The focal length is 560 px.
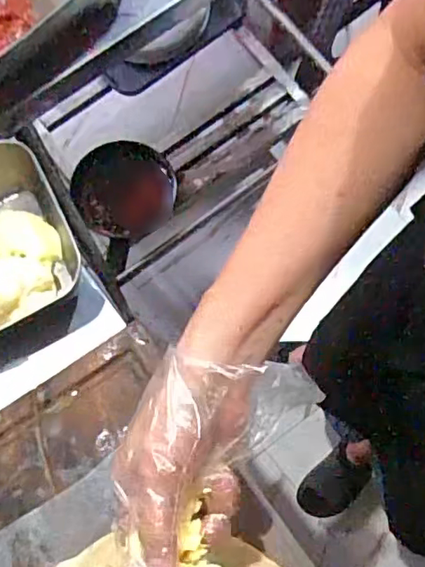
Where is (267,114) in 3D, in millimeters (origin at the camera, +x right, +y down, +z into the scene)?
(112, -342, 1277)

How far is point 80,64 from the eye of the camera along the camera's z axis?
0.594 meters

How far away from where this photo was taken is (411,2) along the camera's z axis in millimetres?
318

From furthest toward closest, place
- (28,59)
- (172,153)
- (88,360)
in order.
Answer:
(172,153)
(28,59)
(88,360)

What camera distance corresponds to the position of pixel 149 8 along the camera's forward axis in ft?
1.983

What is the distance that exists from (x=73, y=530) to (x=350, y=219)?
29.0cm

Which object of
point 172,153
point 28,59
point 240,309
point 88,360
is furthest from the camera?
point 172,153

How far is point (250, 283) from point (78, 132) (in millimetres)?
1194

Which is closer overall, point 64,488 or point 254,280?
point 254,280

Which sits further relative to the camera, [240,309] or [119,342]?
[119,342]

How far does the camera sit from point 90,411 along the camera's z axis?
1.385 feet

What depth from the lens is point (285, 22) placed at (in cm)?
130.5

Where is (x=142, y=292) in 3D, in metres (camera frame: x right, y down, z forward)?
(-0.164, 0.029, 1.303)

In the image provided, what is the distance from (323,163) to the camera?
1.085 feet

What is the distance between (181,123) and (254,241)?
1.200m

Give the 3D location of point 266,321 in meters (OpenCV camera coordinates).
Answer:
(0.031, 0.024, 0.327)

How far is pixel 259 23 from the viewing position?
1.322m

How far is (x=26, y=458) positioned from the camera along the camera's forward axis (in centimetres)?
41.1

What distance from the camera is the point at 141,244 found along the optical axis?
119.2 cm

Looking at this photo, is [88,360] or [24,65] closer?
[88,360]

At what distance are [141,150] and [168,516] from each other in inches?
39.67

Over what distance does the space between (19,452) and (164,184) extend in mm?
843

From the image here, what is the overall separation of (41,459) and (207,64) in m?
1.190
